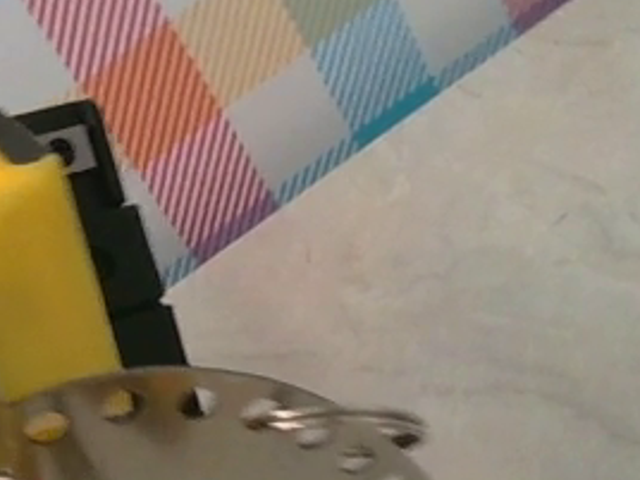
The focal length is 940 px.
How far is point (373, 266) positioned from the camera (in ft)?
2.110

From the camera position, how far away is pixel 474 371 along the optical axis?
0.524 meters

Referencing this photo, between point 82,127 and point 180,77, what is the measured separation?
0.589 m

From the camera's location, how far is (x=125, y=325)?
167 mm

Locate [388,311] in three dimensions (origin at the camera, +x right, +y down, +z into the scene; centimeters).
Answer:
(4.1, 4.5, 59.8)

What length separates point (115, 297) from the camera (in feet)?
0.552

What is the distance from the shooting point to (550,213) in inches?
23.80

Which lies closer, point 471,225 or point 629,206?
point 629,206

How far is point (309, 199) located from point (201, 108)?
0.383ft

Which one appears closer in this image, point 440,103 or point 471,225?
point 471,225

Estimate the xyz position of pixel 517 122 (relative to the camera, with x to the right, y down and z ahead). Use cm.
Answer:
(13.7, -8.2, 70.3)

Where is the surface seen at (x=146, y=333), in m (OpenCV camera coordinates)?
(-0.032, 0.017, 0.169)

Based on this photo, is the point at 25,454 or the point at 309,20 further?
the point at 309,20

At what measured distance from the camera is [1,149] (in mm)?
121

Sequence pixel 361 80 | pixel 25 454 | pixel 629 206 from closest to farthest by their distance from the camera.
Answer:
pixel 25 454 < pixel 629 206 < pixel 361 80

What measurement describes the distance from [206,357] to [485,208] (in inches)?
8.30

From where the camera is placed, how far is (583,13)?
0.791 meters

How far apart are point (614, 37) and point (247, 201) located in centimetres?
31.0

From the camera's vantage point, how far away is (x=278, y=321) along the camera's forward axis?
0.640 m

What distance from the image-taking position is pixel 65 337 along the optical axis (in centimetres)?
10.2

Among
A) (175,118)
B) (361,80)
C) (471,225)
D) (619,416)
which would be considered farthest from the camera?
(361,80)

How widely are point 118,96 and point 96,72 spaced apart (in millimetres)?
26

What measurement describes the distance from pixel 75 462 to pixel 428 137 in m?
0.668
